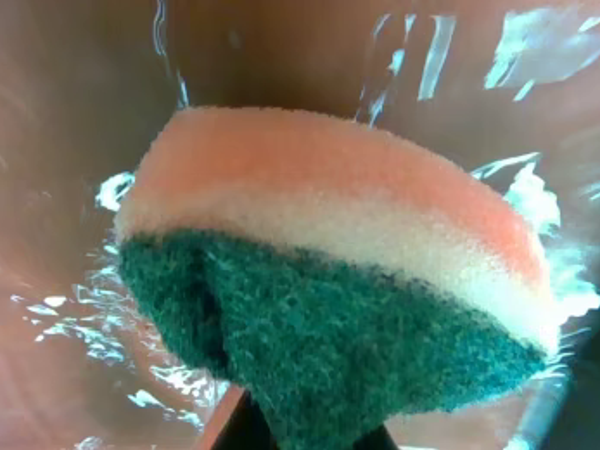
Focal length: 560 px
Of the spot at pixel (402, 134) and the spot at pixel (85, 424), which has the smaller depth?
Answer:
The spot at pixel (402, 134).
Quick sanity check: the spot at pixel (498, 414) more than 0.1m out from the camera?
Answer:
Yep.
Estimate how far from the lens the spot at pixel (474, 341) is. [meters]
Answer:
0.067m.
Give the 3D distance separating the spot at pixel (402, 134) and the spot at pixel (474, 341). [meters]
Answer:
0.049m.
